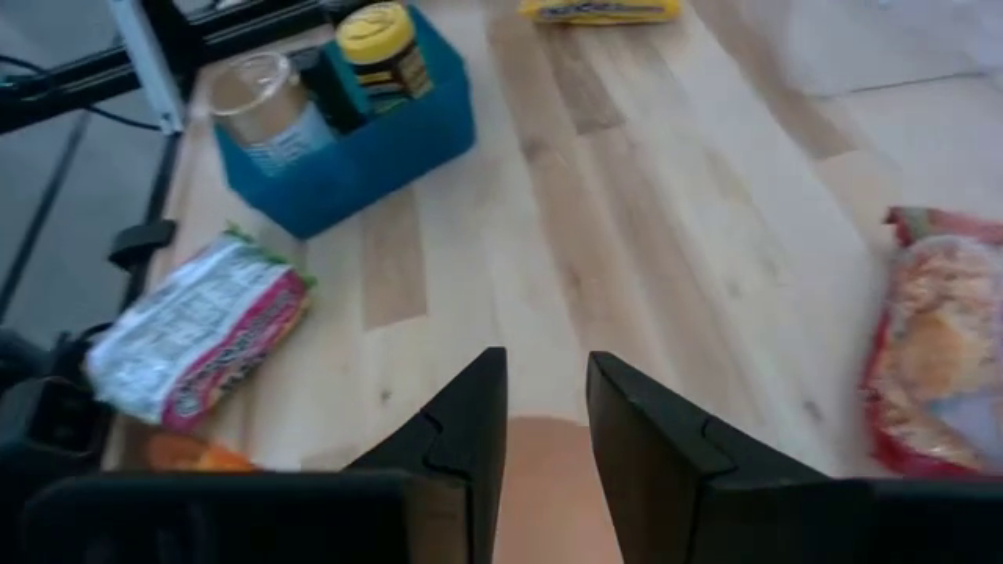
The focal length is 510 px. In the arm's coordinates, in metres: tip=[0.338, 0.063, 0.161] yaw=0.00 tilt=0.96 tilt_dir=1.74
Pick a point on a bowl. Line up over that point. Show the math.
Bowl: pixel (539, 494)
Going straight down, the gripper lands at: (605, 511)
Error right in the image: about -0.032 m
Error up in the image: about 0.009 m
Image right, in the arm's axes = (cos(yaw), sin(yaw)) = (cos(0.00), sin(0.00)) = (1.000, 0.000)
Image up, in the arm's axes = (-sin(yaw), cos(yaw)) = (0.000, 1.000)
Move = error right * image right + error up * image up = -0.032 * (1.000, 0.000) + 0.009 * (0.000, 1.000) = (-0.032, 0.009) m
New position = tip + move = (0.338, 0.063) + (-0.032, 0.009) = (0.306, 0.072) m
Length of the move = sqrt((-0.032)^2 + 0.009^2) = 0.033 m
Lined up before the move (within 0.02 m)? 0.033 >= 0.02, so no
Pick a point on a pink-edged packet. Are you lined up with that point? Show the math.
Pink-edged packet: pixel (198, 328)
Going straight down, the gripper lands at: (605, 511)
Error right in the image: about -0.235 m
Error up in the image: about 0.106 m
Image right, in the arm's axes = (cos(yaw), sin(yaw)) = (cos(0.00), sin(0.00)) = (1.000, 0.000)
Image up, in the arm's axes = (-sin(yaw), cos(yaw)) = (0.000, 1.000)
Move = error right * image right + error up * image up = -0.235 * (1.000, 0.000) + 0.106 * (0.000, 1.000) = (-0.235, 0.106) m
New position = tip + move = (0.338, 0.063) + (-0.235, 0.106) = (0.103, 0.169) m
Length of the move = sqrt((-0.235)^2 + 0.106^2) = 0.258 m
Lined up (within 0.02 m)? 0.258 >= 0.02, so no
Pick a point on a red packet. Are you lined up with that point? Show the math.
Red packet: pixel (941, 361)
Going straight down, the gripper lands at: (605, 511)
Error right in the image: about 0.149 m
Error up in the image: about 0.046 m
Image right, in the arm's axes = (cos(yaw), sin(yaw)) = (cos(0.00), sin(0.00)) = (1.000, 0.000)
Image up, in the arm's axes = (-sin(yaw), cos(yaw)) = (0.000, 1.000)
Move = error right * image right + error up * image up = 0.149 * (1.000, 0.000) + 0.046 * (0.000, 1.000) = (0.149, 0.046) m
New position = tip + move = (0.338, 0.063) + (0.149, 0.046) = (0.487, 0.109) m
Length of the move = sqrt(0.149^2 + 0.046^2) = 0.156 m
Lined up (within 0.02 m)? 0.156 >= 0.02, so no
